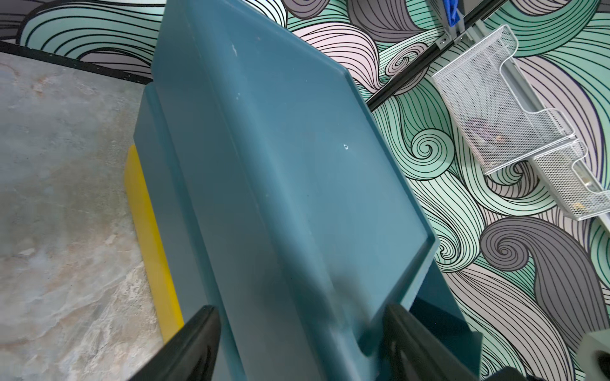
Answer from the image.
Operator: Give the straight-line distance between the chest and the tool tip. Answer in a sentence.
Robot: That's about 7.6 centimeters.
